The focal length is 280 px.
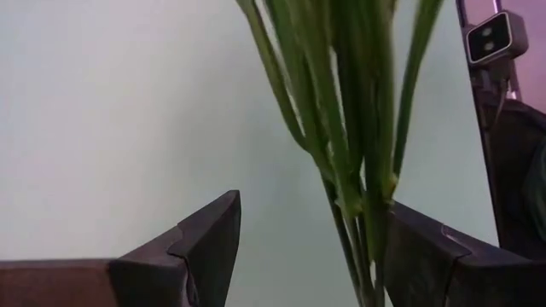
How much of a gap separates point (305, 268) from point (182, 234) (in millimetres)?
165

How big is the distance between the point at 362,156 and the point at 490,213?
28.7cm

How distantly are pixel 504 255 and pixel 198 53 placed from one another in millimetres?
228

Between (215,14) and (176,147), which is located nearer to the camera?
(176,147)

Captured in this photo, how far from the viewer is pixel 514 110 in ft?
1.039

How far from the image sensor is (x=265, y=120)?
0.232 m

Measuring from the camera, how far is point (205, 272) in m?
0.068

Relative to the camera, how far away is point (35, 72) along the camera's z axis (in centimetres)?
18.7

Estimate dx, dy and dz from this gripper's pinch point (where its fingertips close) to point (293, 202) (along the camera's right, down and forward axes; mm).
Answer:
(4, 18, 114)

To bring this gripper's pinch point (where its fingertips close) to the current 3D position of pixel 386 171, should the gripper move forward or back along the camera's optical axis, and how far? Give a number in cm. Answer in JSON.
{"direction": "back", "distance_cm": 2.1}

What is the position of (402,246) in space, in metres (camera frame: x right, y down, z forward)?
(0.035, 0.025, 0.077)

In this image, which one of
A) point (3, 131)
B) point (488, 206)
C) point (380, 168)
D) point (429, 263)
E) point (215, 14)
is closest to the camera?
point (429, 263)

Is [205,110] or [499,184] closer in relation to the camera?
[205,110]

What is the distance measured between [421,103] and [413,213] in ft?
0.819

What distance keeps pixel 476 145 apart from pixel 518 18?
0.455 feet

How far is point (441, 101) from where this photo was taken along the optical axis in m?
0.302

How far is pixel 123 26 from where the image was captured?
8.36 inches

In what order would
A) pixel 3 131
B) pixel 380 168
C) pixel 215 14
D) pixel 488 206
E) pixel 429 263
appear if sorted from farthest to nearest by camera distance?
pixel 488 206, pixel 215 14, pixel 3 131, pixel 380 168, pixel 429 263

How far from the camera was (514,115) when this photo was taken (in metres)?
0.318

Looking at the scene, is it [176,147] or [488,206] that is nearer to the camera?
[176,147]

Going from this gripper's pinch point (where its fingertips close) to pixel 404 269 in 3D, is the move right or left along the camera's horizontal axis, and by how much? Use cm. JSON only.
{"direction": "right", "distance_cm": 2.6}

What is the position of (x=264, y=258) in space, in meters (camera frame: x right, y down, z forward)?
(-0.009, 0.077, 0.206)

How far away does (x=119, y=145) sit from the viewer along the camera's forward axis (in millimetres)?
193

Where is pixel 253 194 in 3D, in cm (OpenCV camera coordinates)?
(-1.7, 2.9, 21.4)

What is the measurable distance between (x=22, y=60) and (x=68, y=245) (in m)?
0.129

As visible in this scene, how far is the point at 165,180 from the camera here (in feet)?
0.648

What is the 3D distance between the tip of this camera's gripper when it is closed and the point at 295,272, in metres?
0.123
